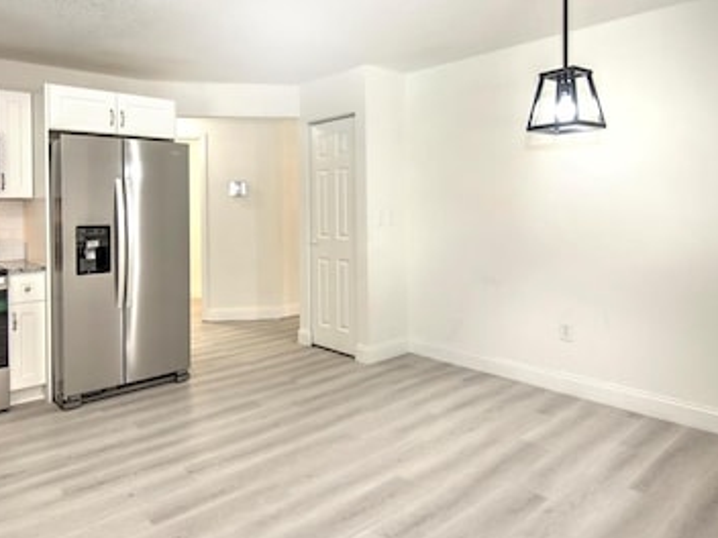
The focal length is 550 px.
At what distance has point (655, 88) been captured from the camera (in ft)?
11.7

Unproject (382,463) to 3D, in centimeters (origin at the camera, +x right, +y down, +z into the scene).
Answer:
(9, 98, 300)

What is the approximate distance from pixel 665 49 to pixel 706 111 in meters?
0.44

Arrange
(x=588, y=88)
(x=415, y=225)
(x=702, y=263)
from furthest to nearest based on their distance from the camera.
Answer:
(x=415, y=225)
(x=702, y=263)
(x=588, y=88)

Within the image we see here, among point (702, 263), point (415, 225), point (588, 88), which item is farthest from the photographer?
point (415, 225)

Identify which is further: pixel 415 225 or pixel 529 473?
pixel 415 225

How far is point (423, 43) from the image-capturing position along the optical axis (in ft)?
12.8

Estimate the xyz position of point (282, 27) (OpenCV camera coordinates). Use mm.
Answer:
(-503, -1568, 3379)

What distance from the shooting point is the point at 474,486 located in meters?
2.83

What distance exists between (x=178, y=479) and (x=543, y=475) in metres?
1.77

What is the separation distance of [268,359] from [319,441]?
1.70m

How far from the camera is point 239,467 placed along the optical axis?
2.87 meters

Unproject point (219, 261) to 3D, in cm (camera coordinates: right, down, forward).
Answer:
(-173, -10, 657)

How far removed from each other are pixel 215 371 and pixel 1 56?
116 inches

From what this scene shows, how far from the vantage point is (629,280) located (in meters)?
3.81

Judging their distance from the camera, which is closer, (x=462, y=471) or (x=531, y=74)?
(x=462, y=471)

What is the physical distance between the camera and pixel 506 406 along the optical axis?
12.7 feet

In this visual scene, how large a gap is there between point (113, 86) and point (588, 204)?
12.6ft

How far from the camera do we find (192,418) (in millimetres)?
3467

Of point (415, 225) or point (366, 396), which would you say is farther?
point (415, 225)

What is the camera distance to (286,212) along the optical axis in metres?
6.81

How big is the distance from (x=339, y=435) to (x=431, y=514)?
87 centimetres

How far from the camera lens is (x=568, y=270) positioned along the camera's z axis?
4078 millimetres
